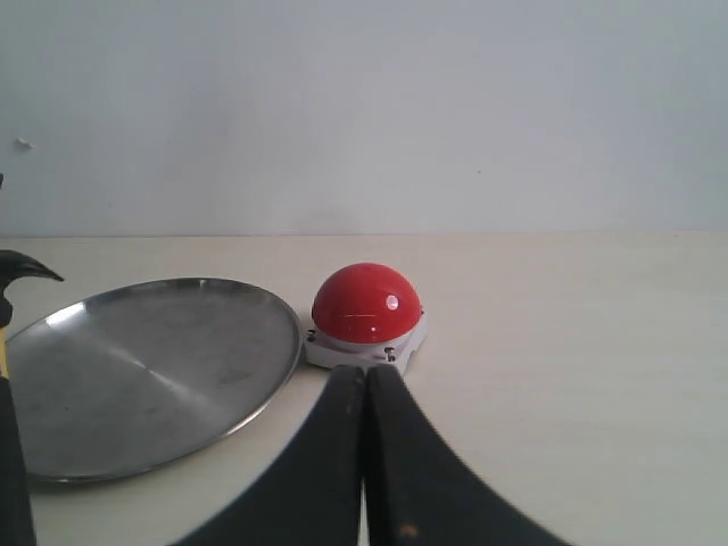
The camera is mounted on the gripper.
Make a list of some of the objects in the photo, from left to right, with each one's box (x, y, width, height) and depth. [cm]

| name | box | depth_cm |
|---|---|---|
| gray metal pan | [8, 279, 296, 203] | 47.2 |
| red button | [312, 263, 110, 81] | 45.1 |

